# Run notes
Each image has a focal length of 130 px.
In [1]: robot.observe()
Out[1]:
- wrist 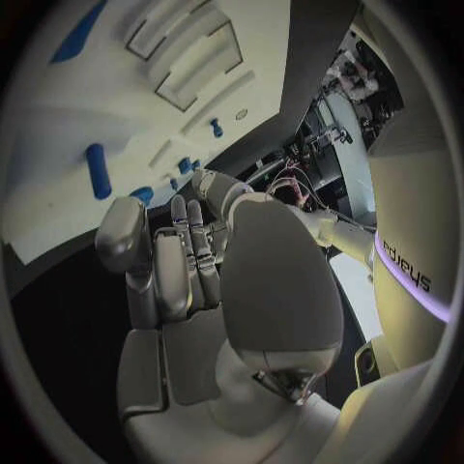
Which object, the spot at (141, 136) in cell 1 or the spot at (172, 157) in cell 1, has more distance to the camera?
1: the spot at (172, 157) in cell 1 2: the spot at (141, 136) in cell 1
1
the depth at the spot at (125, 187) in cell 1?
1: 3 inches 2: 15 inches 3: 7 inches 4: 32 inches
3
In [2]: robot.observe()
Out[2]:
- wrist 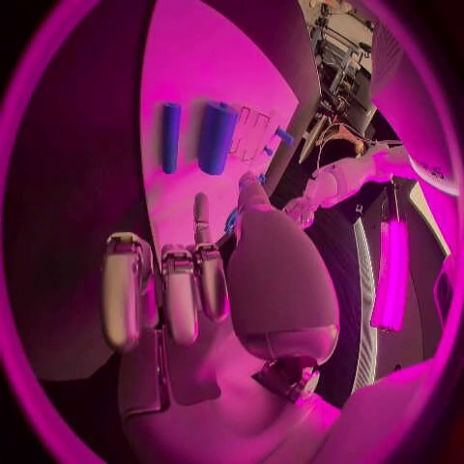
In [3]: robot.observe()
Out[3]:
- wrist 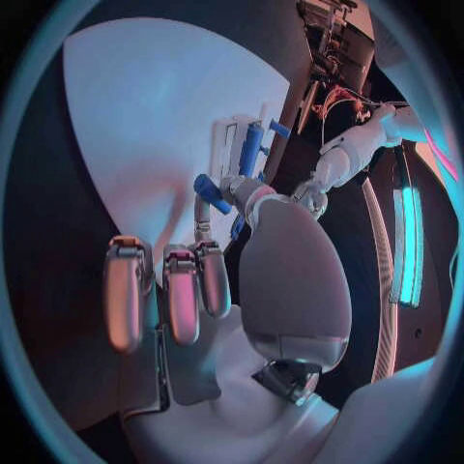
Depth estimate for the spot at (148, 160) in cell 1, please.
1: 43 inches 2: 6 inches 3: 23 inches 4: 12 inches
2
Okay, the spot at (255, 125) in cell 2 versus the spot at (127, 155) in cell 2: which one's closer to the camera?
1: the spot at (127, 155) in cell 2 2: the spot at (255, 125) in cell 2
1
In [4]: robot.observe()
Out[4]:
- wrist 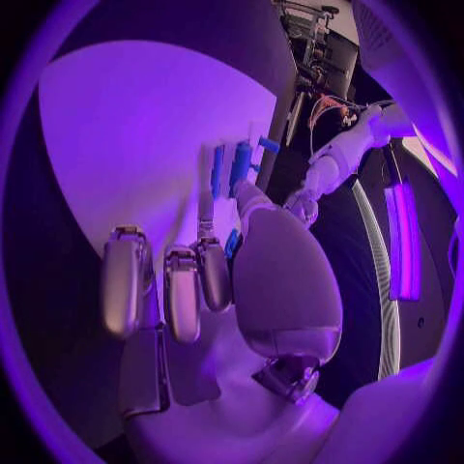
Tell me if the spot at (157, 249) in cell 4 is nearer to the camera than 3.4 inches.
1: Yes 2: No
2
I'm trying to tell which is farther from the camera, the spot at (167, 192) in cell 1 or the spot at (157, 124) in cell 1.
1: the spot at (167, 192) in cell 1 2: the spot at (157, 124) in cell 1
1
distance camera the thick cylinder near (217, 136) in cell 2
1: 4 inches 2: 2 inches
1
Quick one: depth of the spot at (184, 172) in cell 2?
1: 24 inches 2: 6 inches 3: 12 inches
2
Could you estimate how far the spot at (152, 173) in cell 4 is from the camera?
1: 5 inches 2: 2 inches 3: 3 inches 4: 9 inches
3
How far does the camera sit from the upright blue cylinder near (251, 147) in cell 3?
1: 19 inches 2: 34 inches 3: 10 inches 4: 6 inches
4
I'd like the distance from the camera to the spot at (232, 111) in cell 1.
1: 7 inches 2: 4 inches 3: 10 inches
1
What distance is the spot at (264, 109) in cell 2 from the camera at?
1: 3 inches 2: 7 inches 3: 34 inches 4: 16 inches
2
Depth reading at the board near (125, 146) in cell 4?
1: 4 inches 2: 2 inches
2
